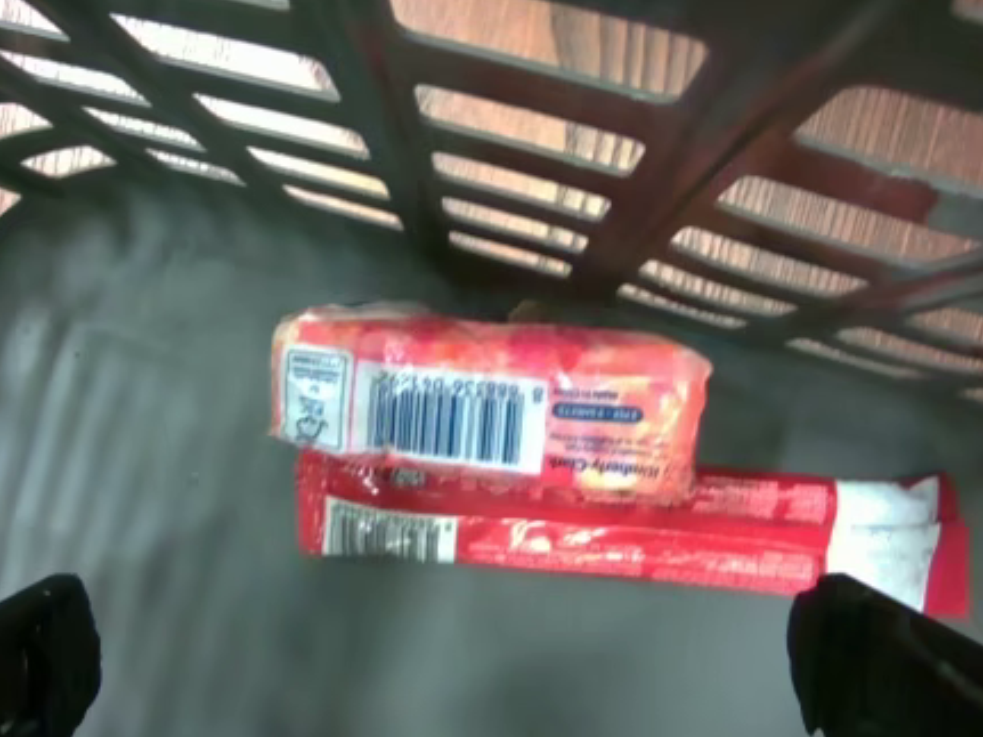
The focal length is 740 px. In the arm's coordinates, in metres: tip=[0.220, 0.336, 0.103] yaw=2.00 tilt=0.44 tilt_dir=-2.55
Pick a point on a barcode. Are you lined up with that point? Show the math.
Barcode: pixel (366, 532)
Where the gripper would land: (476, 495)
Error right in the image ≈ -0.027 m
Error up in the image ≈ -0.010 m
Image right, in the arm's axes = (cos(yaw), sin(yaw)) = (cos(2.00), sin(2.00)) = (-0.416, 0.909)
Image up, in the arm's axes = (-sin(yaw), cos(yaw)) = (-0.909, -0.416)
Move = error right × image right + error up × image up = -0.027 × (-0.416, 0.909) + (-0.010) × (-0.909, -0.416) = (0.020, -0.020) m
New position = tip + move = (0.220, 0.336) + (0.020, -0.020) = (0.240, 0.316) m
Distance to move = √(0.020² + (-0.020)²) = 0.028 m
Lined up (within 0.02 m)? 0.028 ≥ 0.02, so no
